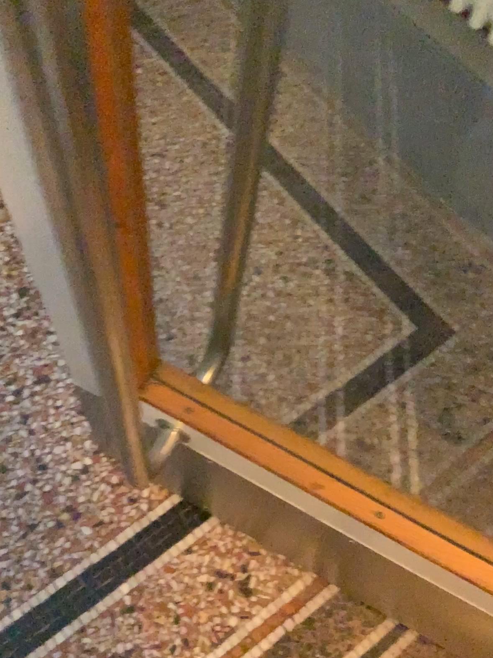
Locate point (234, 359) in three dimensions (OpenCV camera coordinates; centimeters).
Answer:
(-2, 6, 128)

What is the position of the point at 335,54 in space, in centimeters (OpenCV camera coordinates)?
(20, -63, 154)

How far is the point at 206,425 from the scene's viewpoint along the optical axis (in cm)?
77

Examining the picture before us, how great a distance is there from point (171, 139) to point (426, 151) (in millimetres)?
567

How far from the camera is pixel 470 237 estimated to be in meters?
1.45

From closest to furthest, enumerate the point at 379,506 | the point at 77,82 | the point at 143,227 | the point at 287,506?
the point at 77,82 < the point at 143,227 < the point at 379,506 < the point at 287,506

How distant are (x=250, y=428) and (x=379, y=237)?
31.3 inches

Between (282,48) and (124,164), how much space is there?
1270 millimetres

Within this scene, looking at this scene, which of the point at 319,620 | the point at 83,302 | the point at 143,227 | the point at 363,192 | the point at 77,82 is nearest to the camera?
the point at 77,82

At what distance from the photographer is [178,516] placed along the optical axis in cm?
114

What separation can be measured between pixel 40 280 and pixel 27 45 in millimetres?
437

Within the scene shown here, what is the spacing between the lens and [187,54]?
1649 mm

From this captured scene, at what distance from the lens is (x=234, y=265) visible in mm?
701

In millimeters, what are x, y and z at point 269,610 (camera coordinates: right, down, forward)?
(37, 453, 1078)

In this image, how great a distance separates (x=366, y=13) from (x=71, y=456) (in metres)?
1.07

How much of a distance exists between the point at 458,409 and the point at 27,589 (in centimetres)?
82

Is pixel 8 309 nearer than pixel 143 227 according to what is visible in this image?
No

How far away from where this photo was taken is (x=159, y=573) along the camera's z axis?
3.58ft

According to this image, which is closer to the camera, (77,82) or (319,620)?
(77,82)

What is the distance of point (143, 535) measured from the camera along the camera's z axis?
1117 millimetres

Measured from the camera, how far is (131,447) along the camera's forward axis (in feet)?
1.95

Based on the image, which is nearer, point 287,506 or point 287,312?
point 287,506

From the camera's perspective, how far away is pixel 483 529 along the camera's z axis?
118cm
